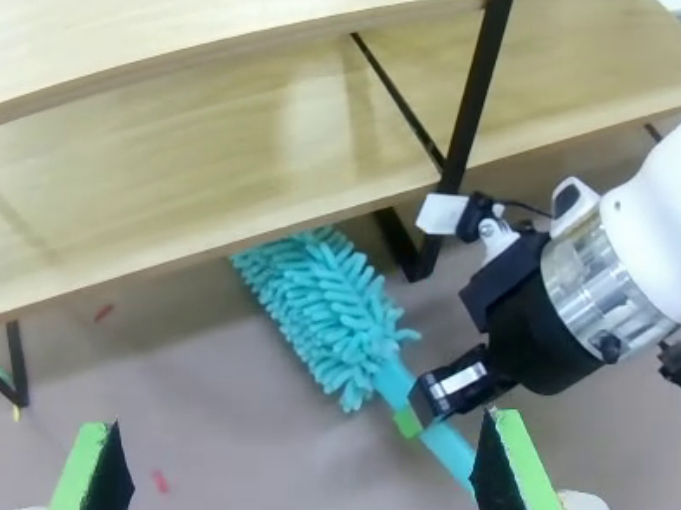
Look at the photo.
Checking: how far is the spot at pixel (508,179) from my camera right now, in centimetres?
approximately 70.4 cm
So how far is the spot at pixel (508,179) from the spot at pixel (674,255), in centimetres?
approximately 42.9 cm
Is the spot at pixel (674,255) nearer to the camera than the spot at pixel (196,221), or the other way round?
the spot at pixel (674,255)
